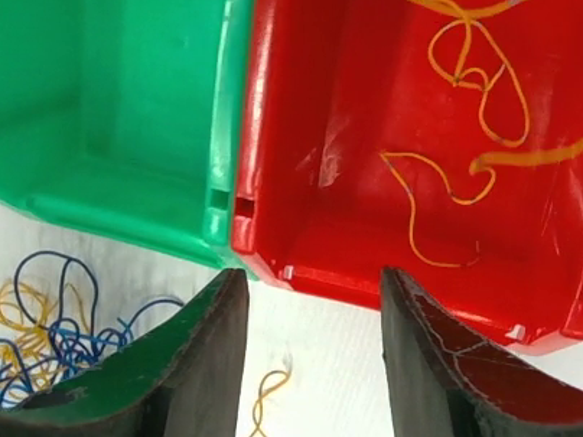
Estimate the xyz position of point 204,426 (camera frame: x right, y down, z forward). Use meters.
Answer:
(-0.013, 0.031, 0.093)

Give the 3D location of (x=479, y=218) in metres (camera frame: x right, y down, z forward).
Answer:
(0.081, 0.000, 0.264)

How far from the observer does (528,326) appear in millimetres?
229

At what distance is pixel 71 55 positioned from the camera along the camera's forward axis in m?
0.287

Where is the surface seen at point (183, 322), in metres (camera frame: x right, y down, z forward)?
(-0.018, 0.018, 0.108)

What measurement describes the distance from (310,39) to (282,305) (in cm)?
14.6

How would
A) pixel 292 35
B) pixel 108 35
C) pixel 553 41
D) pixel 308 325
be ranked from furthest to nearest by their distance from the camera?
pixel 308 325 > pixel 108 35 > pixel 553 41 > pixel 292 35

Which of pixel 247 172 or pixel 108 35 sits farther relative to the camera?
pixel 108 35

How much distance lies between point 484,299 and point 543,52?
3.85 inches

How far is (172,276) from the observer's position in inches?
12.99

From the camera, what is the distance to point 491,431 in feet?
0.181

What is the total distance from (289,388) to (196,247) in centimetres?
11.2

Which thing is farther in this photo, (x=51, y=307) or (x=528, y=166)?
(x=51, y=307)

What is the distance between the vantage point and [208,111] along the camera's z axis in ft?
0.942

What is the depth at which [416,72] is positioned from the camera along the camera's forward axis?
0.821 ft

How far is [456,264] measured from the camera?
259mm

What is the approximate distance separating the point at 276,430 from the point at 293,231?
14.4 centimetres

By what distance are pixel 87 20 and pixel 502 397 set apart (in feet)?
0.881

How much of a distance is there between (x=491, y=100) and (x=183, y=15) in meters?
0.137

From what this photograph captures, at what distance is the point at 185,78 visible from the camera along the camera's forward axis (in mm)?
285

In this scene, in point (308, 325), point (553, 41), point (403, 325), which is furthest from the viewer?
point (308, 325)

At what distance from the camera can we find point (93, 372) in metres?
0.087

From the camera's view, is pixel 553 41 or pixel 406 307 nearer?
pixel 406 307
